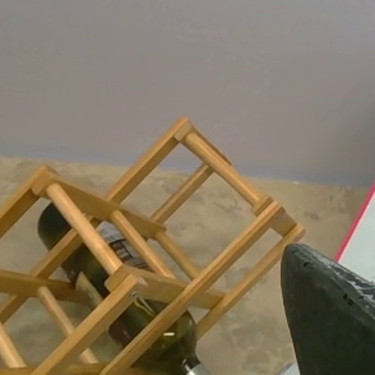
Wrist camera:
1. is the dark bottle at [175, 345] more distant from the lens than the spot at [176, 102]
no
2. Work out how far the spot at [22, 121] is from the camera's viewpoint.
roughly 732 mm
3. camera to the spot at [244, 38] distance pls
roughly 690 mm
4. farther from camera: the spot at [186, 212] than the spot at [365, 300]?
yes
5. dist the dark bottle at [175, 345] to the spot at [22, 121]?
roughly 385 mm
6. how far the spot at [365, 300] from the spot at [244, 38]
roughly 622 mm
7. How far is the spot at [186, 212] away from the spot at [176, 102]?
roughly 153 mm
8. I want to know how far the spot at [244, 374] is from the camera.
roughly 621 mm
